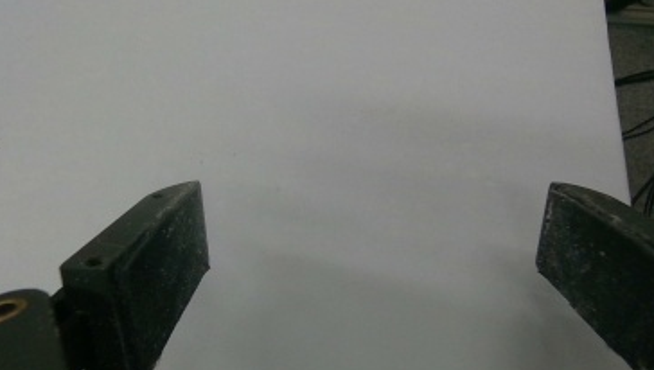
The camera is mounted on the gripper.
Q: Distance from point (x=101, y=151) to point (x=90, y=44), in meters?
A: 0.071
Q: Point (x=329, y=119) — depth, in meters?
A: 0.141
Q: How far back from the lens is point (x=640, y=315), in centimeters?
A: 6.4
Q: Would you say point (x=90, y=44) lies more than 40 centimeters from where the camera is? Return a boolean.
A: False
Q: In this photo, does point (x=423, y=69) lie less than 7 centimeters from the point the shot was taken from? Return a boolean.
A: False
